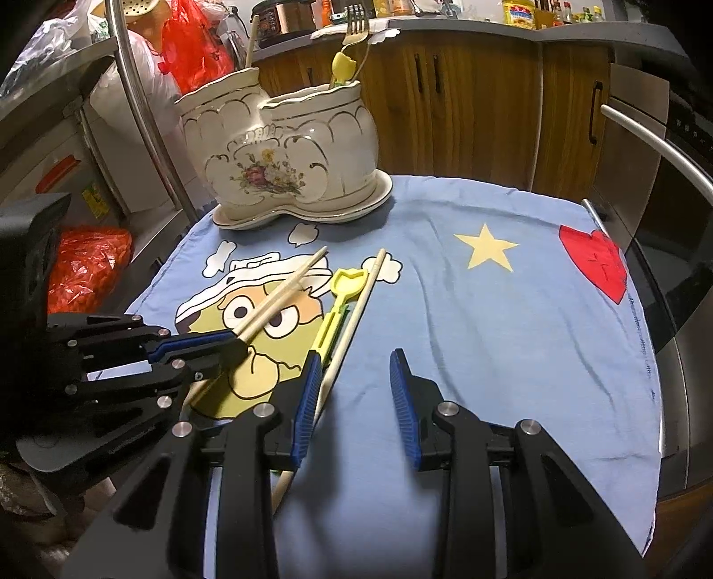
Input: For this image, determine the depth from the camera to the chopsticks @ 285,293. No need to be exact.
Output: 20 cm
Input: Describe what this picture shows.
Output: Black robot grippers with blue pads reach over a blue cartoon-print cloth holding wooden chopsticks and a yellow utensil, with a floral ceramic holder behind them and kitchen cabinets in the background.
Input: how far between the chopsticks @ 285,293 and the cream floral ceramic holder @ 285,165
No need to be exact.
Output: 10 cm
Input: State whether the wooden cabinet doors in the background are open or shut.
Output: They are shut.
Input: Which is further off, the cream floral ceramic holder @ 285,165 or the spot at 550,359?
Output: The cream floral ceramic holder @ 285,165
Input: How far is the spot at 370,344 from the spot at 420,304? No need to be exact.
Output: 4 cm
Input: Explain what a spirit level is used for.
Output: A spirit level is used to check whether a surface is perfectly horizontal or vertical.
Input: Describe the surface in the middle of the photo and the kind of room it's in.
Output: A table covered with a light blue cloth printed with cartoon designs stands in a kitchen.
